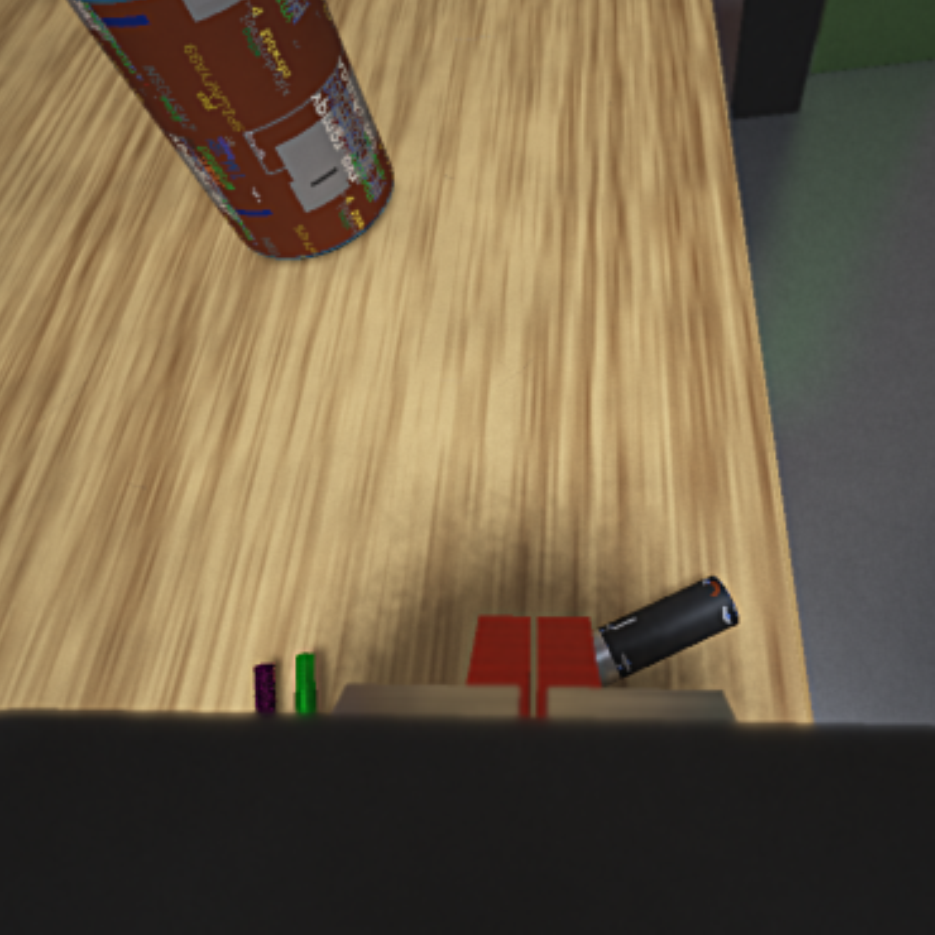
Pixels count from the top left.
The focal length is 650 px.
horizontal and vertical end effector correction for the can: Left 0.094 meters, up 0.116 meters.
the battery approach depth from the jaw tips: 0.071 meters.
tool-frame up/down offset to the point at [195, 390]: Up 0.017 meters.
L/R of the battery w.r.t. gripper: Right.
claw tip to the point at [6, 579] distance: 0.224 meters.
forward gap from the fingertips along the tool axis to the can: 0.145 meters.
